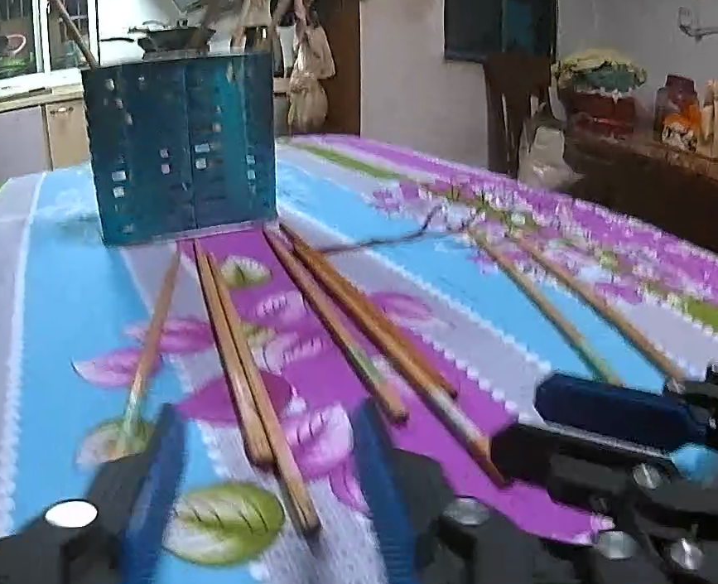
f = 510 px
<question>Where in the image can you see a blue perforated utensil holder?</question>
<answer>(184,145)</answer>
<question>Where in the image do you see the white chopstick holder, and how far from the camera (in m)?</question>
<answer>I can't see the white chopstick holder here.</answer>
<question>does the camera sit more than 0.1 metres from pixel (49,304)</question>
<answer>Yep.</answer>
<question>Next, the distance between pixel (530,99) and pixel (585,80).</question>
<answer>roughly 0.29 metres</answer>
